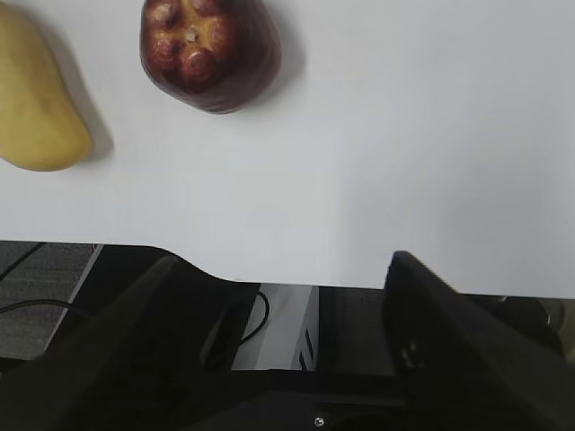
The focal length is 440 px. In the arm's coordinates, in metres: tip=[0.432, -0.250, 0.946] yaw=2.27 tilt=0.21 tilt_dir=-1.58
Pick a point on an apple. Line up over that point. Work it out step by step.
Apple: pixel (210, 53)
Spot straight below the gripper: (321, 166)
Offset right in the image: about -0.046 m
Offset up in the image: about 0.065 m
Image right, in the arm's axes = (cos(yaw), sin(yaw)) = (cos(2.27), sin(2.27)) = (-0.644, 0.765)
Image up, in the arm's axes = (-sin(yaw), cos(yaw)) = (-0.765, -0.644)
Move = offset right * image right + offset up * image up = -0.046 * (-0.644, 0.765) + 0.065 * (-0.765, -0.644) = (-0.020, -0.077) m
Goal = tip + move = (0.432, -0.250) + (-0.020, -0.077) = (0.412, -0.327) m
Length of the move = sqrt((-0.020)^2 + (-0.077)^2) = 0.080 m
Lined up already (within 0.02 m)? 0.080 >= 0.02, so no
